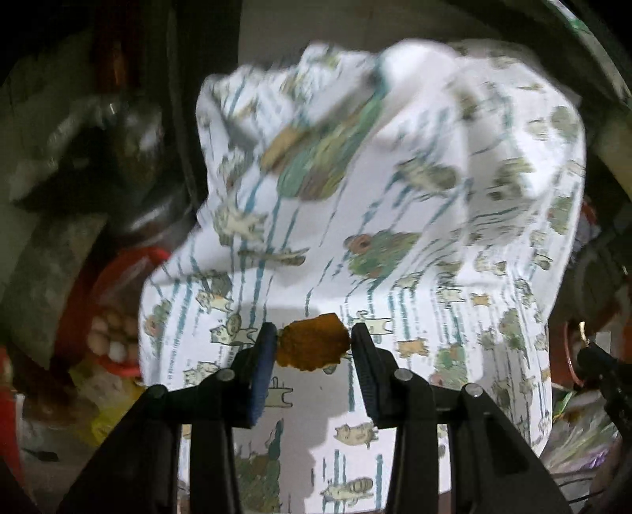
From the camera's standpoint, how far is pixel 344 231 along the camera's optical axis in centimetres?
19.5

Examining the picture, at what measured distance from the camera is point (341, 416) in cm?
20.9

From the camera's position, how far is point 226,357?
22.9 cm

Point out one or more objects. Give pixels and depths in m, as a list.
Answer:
- small orange-brown scrap (311, 346): 0.117 m

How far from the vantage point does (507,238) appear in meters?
0.283

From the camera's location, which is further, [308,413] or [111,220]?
[111,220]

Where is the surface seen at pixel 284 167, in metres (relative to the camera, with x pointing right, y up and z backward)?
(-0.017, 0.054, -0.126)

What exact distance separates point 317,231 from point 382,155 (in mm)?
73

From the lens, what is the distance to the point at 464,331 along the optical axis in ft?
0.916

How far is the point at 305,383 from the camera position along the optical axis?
0.226m

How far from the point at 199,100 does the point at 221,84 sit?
0.167 feet

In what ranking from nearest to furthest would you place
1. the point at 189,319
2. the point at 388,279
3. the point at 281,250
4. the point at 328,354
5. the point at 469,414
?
1. the point at 469,414
2. the point at 328,354
3. the point at 281,250
4. the point at 189,319
5. the point at 388,279

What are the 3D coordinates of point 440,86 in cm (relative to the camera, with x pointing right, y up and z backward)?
(7.7, 10.9, -10.2)

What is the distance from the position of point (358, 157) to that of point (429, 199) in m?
0.072

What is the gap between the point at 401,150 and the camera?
0.429ft

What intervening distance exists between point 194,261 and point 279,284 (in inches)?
3.85

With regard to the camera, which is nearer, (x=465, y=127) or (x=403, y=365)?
(x=465, y=127)

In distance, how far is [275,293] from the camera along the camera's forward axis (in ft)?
0.848
